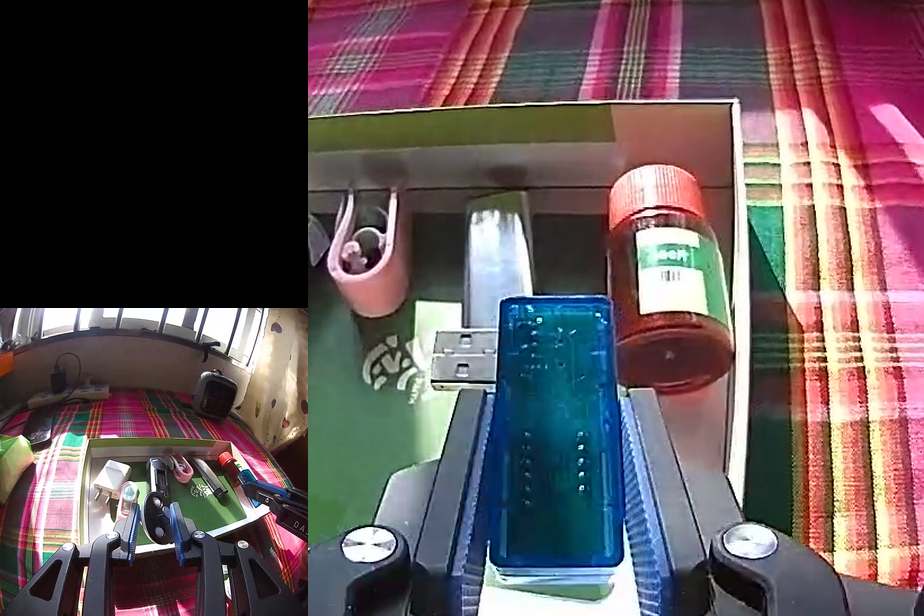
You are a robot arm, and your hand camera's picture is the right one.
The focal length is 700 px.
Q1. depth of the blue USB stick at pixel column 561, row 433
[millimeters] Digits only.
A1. 122

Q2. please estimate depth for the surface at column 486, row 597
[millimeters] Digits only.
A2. 148

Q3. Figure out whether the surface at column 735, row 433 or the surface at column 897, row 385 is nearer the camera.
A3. surface at column 735, row 433

